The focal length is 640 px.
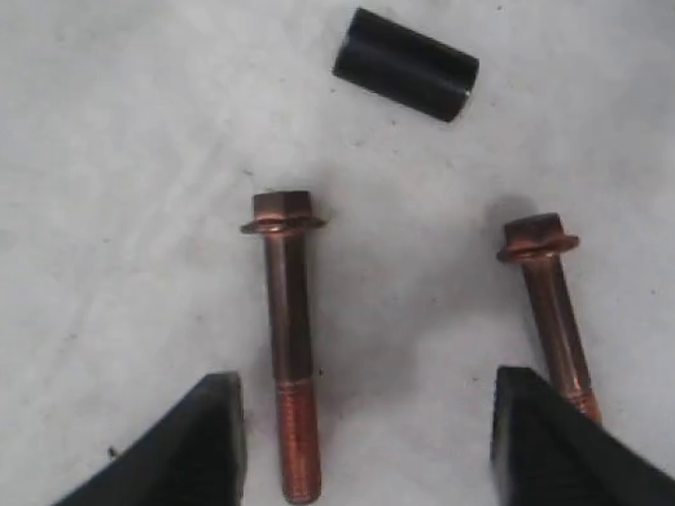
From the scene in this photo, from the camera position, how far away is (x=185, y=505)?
0.284 feet

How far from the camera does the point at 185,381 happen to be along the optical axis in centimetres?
15.1

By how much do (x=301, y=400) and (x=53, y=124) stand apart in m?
0.085

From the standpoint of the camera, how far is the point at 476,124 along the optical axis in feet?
0.537

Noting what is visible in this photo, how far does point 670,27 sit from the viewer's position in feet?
0.561

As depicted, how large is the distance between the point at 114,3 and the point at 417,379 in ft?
0.382

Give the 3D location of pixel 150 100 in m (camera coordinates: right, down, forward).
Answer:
(-0.044, -0.036, 0.154)

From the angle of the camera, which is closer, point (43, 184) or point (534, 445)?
point (534, 445)

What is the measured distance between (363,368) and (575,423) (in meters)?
0.071

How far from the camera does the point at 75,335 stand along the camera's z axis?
0.487ft

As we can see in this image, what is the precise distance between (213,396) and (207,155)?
0.229 feet

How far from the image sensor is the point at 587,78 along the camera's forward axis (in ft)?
0.551

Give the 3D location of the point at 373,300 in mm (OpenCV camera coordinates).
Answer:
(9, 12, 158)

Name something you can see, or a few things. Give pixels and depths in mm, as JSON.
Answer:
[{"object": "outer bolt", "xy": [552, 309], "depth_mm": 154}, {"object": "inner bolt", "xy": [288, 341], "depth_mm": 144}, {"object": "loose sleeve", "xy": [404, 64], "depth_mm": 153}]

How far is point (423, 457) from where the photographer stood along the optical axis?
0.516ft

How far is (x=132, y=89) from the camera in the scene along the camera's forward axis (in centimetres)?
15.3

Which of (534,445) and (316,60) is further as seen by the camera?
(316,60)
